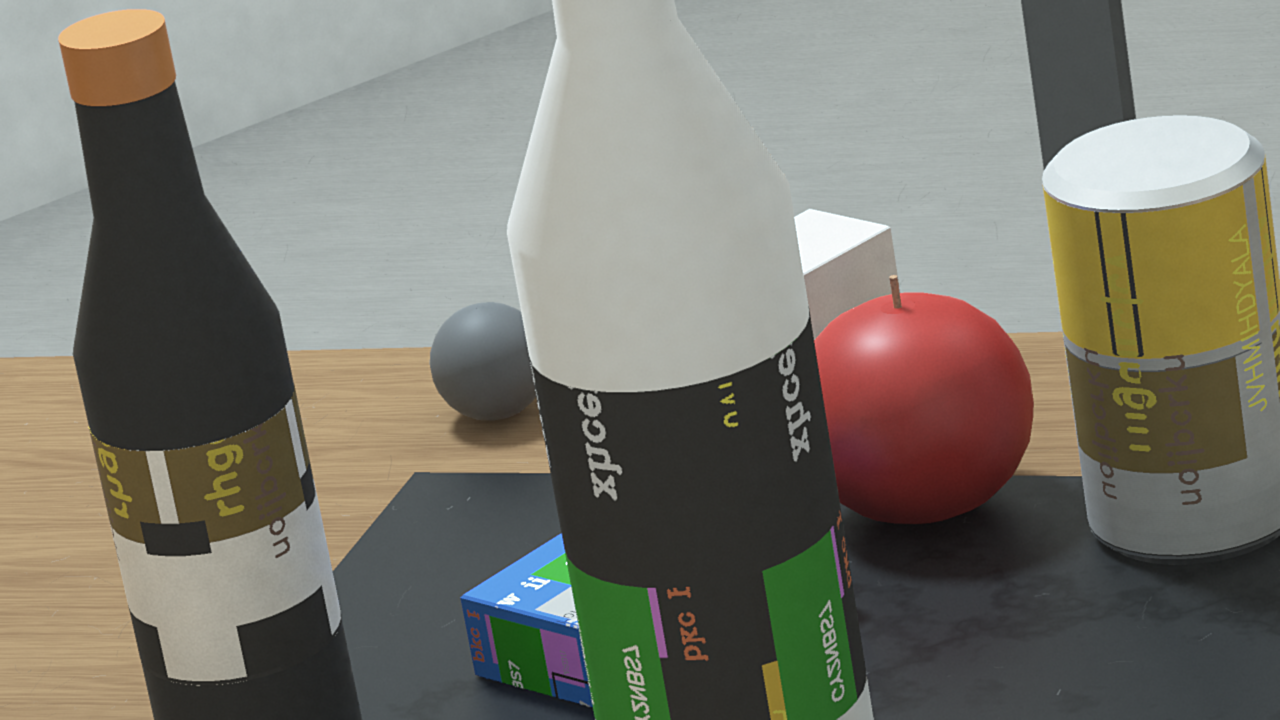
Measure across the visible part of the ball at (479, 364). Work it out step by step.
Physical size ≈ 3.9 cm
Edges: (469, 305), (490, 420)
Apparent size = √((490 − 469)² + (420 − 305)²) = 117 px
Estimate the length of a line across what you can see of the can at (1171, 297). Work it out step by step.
Physical size ≈ 13.4 cm
Edges: (1147, 118), (1207, 562)
Apparent size = √((1207 − 1147)² + (562 − 118)²) = 448 px
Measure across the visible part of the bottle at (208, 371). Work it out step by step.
Physical size ≈ 5.9 cm
Edges: (82, 397), (287, 355)
Apparent size = √((287 − 82)² + (397 − 355)²) = 209 px
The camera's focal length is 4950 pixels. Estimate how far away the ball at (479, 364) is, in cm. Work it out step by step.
Depth = focal length × physical size / apparent size = 4950 × 3.9 / 117 = 165.0 cm
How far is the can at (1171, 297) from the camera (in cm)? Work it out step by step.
Depth = focal length × physical size / apparent size = 4950 × 13.4 / 448 = 148.1 cm
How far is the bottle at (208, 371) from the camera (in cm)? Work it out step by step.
Depth = focal length × physical size / apparent size = 4950 × 5.9 / 209 = 139.7 cm
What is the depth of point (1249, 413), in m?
1.467
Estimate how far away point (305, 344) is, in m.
4.019
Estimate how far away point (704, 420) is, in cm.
129.6
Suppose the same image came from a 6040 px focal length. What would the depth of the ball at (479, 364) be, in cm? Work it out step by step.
Depth = focal length × physical size / apparent size = 6040 × 3.9 / 117 = 201.3 cm
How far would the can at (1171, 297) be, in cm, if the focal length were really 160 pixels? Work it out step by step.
Depth = focal length × physical size / apparent size = 160 × 13.4 / 448 = 4.8 cm
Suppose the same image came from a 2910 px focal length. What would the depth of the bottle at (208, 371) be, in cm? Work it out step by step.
Depth = focal length × physical size / apparent size = 2910 × 5.9 / 209 = 82.1 cm
